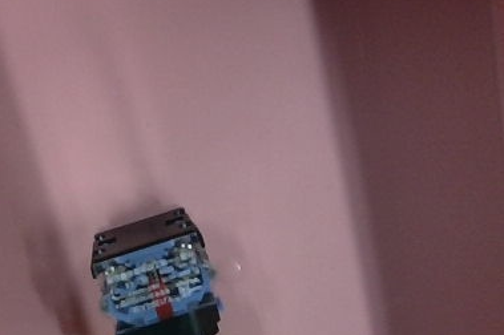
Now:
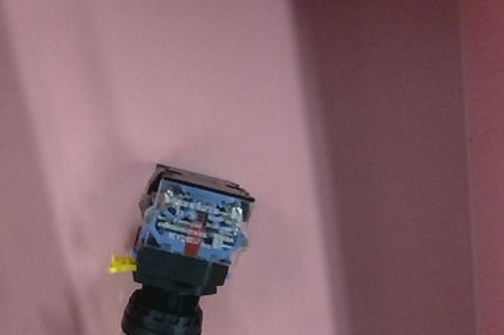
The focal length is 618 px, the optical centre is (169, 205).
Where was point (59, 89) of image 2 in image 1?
[65, 120]
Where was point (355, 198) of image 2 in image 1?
[389, 214]
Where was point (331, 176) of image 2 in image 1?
[363, 192]
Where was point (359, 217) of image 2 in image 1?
[394, 233]
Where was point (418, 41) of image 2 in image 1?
[448, 43]
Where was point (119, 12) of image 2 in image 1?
[126, 32]
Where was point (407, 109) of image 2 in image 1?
[440, 116]
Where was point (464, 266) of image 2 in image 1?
out of view
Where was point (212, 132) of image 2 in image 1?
[234, 154]
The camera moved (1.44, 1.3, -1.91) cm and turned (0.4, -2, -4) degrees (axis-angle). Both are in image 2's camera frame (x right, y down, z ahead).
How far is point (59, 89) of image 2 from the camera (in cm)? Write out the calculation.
Same point in image 1: (65, 120)
Lens distortion: small
Without the rotation = (65, 120) rotated by (-0.4, 2, 4) degrees = (93, 119)
Shift in x = 93 - 59 = 34 px
Pixels from centre = 93 - 169 = -76 px
Depth = (focal length · move right - pixels from centre · move ahead) / shift = (618 · 1.44 - (-76) · (-1.91)) / 34 = (889.92 - 145.16) / 34 = 744.76 / 34 = 21.9 cm
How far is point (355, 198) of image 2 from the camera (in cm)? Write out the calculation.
Same point in image 1: (389, 214)
Lens distortion: small
Without the rotation = (389, 214) rotated by (-0.4, 2, 4) degrees = (412, 235)
Shift in x = 412 - 355 = 57 px
Pixels from centre = 412 - 169 = 243 px
Depth = (focal length · move right - pixels from centre · move ahead) / shift = (618 · 1.44 - 243 · (-1.91)) / 57 = (889.92 - (-464.13)) / 57 = 1354.05 / 57 = 23.8 cm
